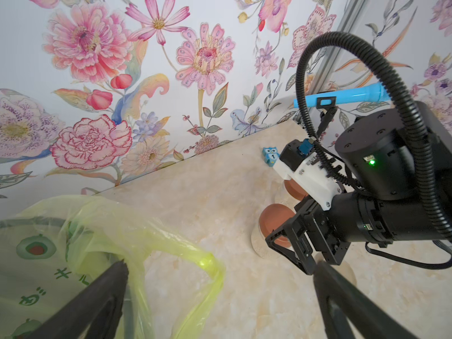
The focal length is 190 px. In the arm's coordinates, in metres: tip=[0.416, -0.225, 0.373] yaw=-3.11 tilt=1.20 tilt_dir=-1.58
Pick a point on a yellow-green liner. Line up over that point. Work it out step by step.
Yellow-green liner: pixel (158, 243)
Where the gripper would land: (207, 313)
Offset right in the image ≈ -0.059 m
Offset up in the image ≈ 0.054 m
Image right, in the arm's axes = (cos(yaw), sin(yaw)) = (cos(-3.11), sin(-3.11)) = (-1.000, -0.032)
Image up, in the arm's axes = (-sin(yaw), cos(yaw)) = (0.032, -1.000)
Move = offset right × image right + offset up × image up = -0.059 × (-1.000, -0.032) + 0.054 × (0.032, -1.000) = (0.061, -0.052) m
Goal = tip + move = (0.416, -0.225) + (0.061, -0.052) = (0.477, -0.277) m
Length of the move = √(0.061² + (-0.052)²) = 0.080 m
Lined up to begin with (within 0.02 m)? 0.080 ≥ 0.02, so no
